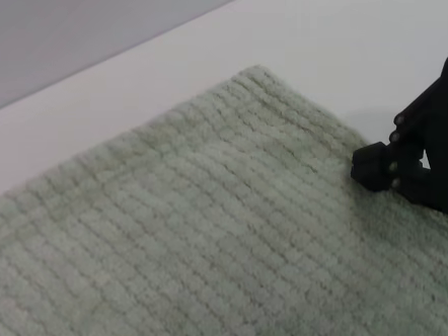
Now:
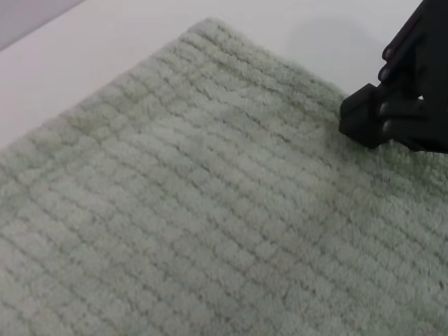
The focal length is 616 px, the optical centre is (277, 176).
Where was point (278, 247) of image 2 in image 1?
[303, 254]
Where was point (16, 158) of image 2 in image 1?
[95, 160]
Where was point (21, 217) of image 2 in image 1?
[96, 207]
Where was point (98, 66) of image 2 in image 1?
[161, 94]
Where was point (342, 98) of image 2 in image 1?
[361, 144]
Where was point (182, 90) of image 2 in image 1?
[231, 121]
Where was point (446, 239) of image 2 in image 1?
[440, 262]
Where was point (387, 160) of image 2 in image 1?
[395, 196]
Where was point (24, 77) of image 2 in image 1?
[99, 96]
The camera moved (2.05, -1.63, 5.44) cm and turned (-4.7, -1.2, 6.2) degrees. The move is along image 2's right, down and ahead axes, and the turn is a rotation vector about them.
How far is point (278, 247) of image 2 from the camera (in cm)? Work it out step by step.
Match in image 1: (303, 254)
Lens distortion: small
Without the rotation = (303, 254) rotated by (4.7, 1.2, -6.2) degrees = (321, 199)
Shift in y = 199 − 247 = -48 px
Pixels from centre = 199 − 176 = 23 px
Depth = (focal length × move down − pixels from centre × move ahead) / shift = (616 × (-1.63) − 23 × 5.44) / (-48) = (-1004.08 − 125.12) / (-48) = -1129.2 / (-48) = 23.5 cm
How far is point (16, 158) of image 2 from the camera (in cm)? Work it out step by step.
Match in image 1: (95, 160)
Lens distortion: small
Without the rotation = (95, 160) rotated by (4.7, 1.2, -6.2) degrees = (105, 129)
Shift in x = 105 − 16 = 89 px
Pixels from centre = 105 − 277 = -172 px
Depth = (focal length × move right − pixels from centre × move ahead) / shift = (616 × 2.05 − (-172) × 5.44) / 89 = (1262.8 − (-935.68)) / 89 = 2198.48 / 89 = 24.7 cm
